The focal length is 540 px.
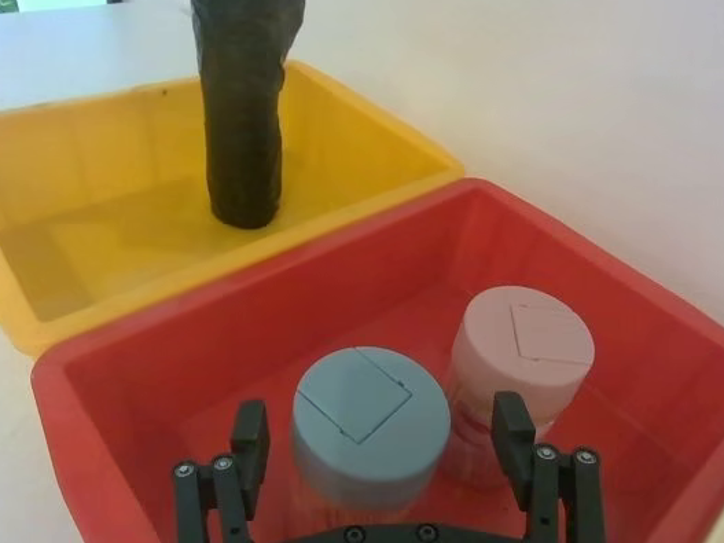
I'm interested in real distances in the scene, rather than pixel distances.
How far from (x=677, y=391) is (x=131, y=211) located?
32.1 centimetres

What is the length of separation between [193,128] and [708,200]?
30.3 cm

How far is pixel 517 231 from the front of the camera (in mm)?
281

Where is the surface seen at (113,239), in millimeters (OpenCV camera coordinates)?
(-150, -19, 324)

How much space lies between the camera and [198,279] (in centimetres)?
21.2

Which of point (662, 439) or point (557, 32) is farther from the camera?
point (557, 32)

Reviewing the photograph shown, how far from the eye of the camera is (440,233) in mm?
293

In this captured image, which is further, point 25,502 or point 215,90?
point 215,90

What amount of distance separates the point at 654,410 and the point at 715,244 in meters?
0.098

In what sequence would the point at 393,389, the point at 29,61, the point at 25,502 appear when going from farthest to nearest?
the point at 29,61 > the point at 25,502 > the point at 393,389

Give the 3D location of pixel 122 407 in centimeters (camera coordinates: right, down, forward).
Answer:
(-9.4, 5.3, 20.8)

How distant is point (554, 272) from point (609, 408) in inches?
2.90

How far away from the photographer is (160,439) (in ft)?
0.761

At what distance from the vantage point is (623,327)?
0.255 metres

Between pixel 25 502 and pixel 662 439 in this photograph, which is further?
pixel 662 439

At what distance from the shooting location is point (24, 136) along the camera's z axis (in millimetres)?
302

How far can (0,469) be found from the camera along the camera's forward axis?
0.704 ft

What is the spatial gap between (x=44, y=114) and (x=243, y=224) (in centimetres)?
12.6

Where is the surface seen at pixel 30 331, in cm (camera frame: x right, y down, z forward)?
(-11.5, 2.1, 18.4)

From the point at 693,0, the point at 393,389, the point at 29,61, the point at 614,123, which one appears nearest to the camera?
the point at 393,389

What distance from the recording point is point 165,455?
227 millimetres

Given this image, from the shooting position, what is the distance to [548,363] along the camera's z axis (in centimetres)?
18.8

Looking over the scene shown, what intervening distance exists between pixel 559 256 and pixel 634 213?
0.253ft
